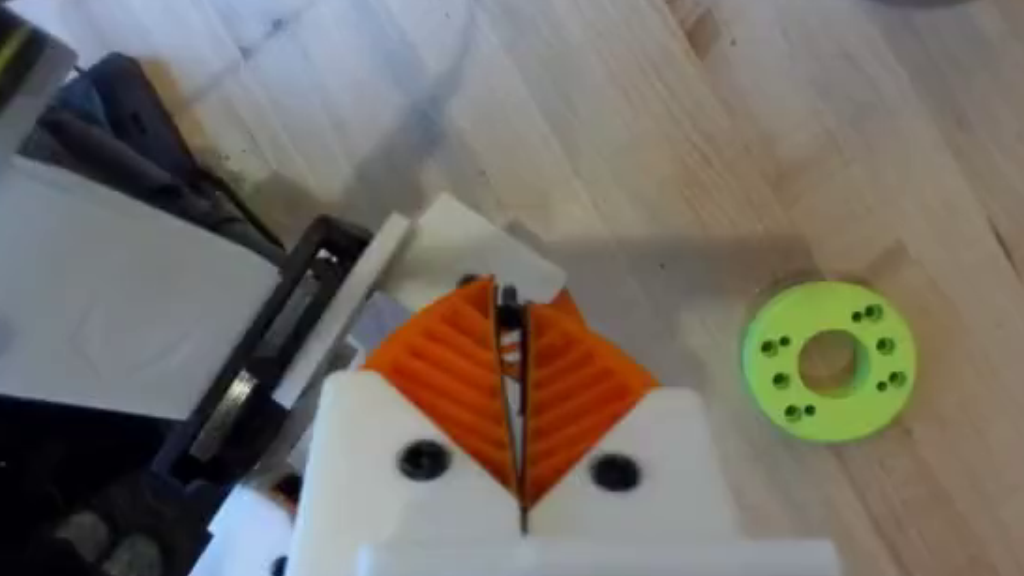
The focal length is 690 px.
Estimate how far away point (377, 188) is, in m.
0.411
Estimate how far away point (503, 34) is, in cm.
39.7
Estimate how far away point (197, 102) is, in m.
0.419
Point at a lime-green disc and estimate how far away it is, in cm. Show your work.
Pixel: (829, 361)
Opposite edges: (743, 362), (916, 362)
Size in the image = 916 − 743 = 173 px
Physical size ≈ 9.0 cm
Depth = focal length × physical size / size in the image = 690 × 9.0 / 173 = 35.9 cm
